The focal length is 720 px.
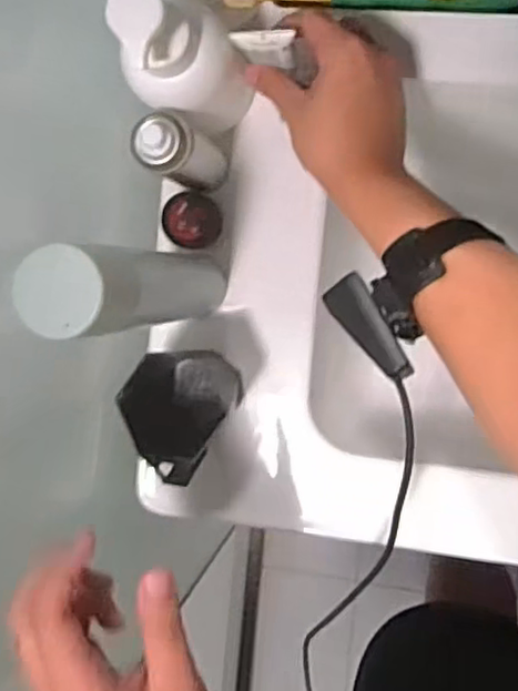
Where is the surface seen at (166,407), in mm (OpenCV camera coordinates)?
(-80, 53, 638)

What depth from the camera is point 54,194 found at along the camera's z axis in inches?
23.52

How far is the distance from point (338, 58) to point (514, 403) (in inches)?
9.99

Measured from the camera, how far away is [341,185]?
45.7 cm

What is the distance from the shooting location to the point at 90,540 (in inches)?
15.68

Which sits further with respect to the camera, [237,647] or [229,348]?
[237,647]

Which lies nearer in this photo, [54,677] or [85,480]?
[54,677]

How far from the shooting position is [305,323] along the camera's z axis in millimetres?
608

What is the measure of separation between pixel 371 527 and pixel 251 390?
148mm

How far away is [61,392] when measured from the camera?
618mm

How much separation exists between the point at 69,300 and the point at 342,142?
0.679 feet

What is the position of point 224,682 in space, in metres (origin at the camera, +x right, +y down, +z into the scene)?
(-0.065, 0.653, 1.460)

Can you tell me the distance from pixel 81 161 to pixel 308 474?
12.68 inches

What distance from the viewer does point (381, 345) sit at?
43.9 centimetres

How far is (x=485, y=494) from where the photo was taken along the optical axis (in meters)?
0.57

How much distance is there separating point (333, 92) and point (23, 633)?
1.200ft

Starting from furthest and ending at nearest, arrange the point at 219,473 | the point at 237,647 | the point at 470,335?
the point at 237,647 → the point at 219,473 → the point at 470,335

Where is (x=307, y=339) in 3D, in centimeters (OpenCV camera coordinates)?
(4.1, -0.5, 60.8)

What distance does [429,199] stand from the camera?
1.462 ft

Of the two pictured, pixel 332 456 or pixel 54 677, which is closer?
pixel 54 677

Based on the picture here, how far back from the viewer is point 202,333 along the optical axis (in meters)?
0.62

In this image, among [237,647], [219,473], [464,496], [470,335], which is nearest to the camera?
[470,335]
